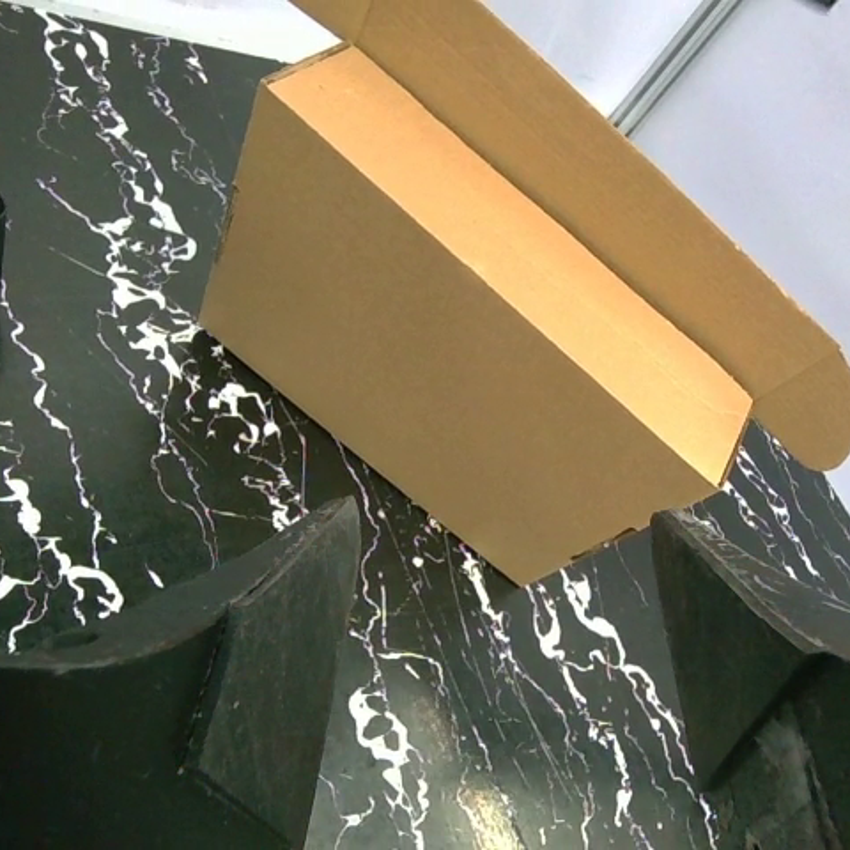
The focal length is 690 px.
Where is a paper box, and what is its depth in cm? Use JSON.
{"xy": [445, 337], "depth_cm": 32.2}
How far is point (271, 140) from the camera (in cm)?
29.0
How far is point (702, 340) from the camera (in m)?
0.334
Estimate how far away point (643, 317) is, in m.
0.326
